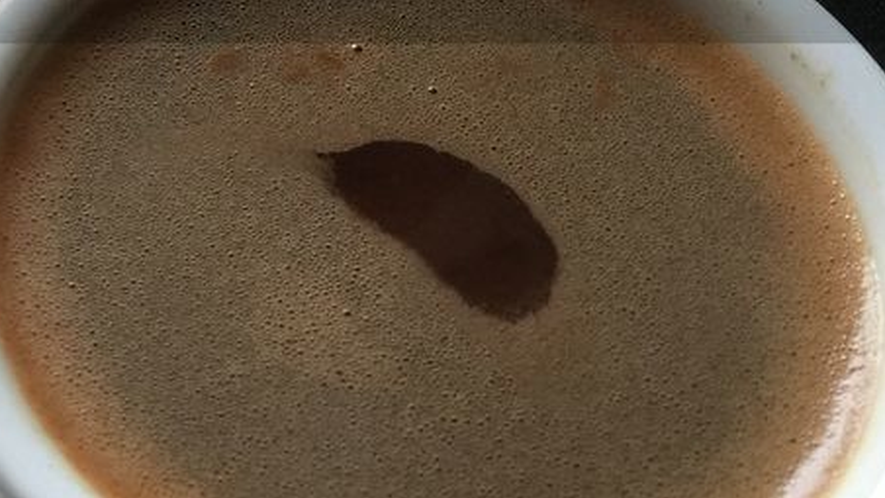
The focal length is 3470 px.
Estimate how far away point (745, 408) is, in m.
0.334
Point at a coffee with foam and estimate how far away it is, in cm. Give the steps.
Position in the image: (427, 283)
Opposite edges: (0, 163), (864, 397)
Span in pixels = √((864 − 0)² + (397 − 163)²) = 895 px
True span ≈ 8.8 cm
Distance = focal length × true span / span in pixels = 3470 × 8.8 / 895 = 34.1 cm
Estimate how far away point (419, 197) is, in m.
0.348
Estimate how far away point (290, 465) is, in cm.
33.0
